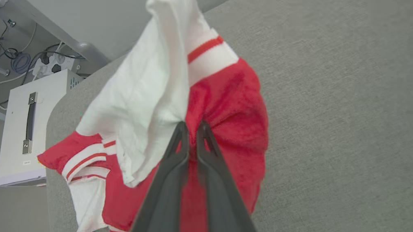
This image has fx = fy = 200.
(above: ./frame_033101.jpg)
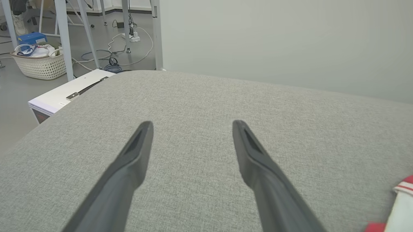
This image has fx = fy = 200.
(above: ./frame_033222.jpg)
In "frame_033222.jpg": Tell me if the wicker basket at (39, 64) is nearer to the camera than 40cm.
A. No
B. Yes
A
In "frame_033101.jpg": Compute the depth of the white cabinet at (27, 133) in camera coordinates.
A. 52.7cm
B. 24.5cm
A
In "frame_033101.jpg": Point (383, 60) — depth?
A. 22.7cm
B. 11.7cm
A
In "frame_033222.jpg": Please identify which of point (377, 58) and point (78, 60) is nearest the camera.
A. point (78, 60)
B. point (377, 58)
B
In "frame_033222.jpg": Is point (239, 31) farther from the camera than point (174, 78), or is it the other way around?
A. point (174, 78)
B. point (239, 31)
B
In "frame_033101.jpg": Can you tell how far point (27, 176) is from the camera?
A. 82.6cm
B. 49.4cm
B
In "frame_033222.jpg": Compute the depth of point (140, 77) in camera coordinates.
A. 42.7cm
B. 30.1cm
A
